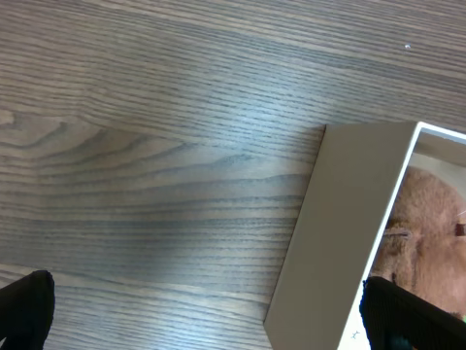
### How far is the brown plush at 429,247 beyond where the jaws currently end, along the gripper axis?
About 6.5 cm.

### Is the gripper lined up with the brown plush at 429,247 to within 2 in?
No.

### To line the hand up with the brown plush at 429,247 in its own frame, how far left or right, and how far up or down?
Right by 12.0 cm and down by 3.7 cm.

